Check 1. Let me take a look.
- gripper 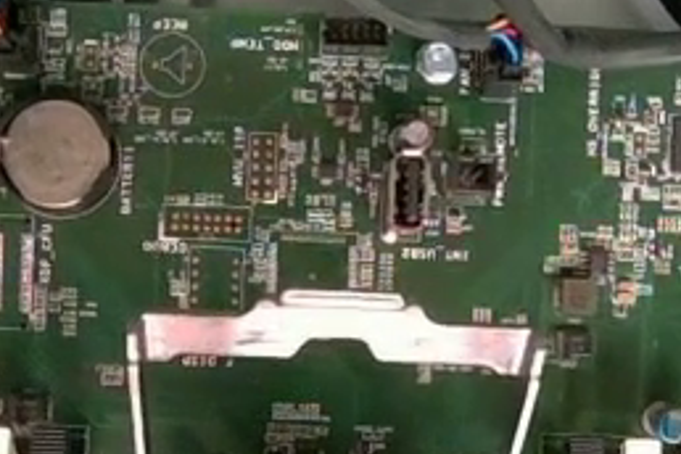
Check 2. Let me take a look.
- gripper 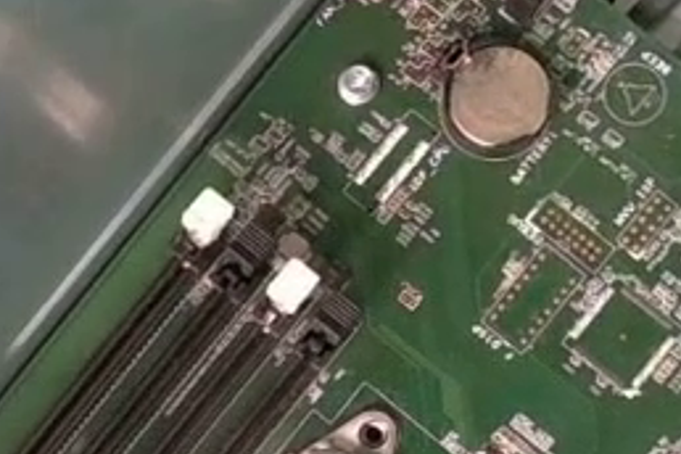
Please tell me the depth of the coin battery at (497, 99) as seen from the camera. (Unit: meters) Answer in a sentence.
I'd say 0.201m.
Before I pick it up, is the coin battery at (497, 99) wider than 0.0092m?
Yes.
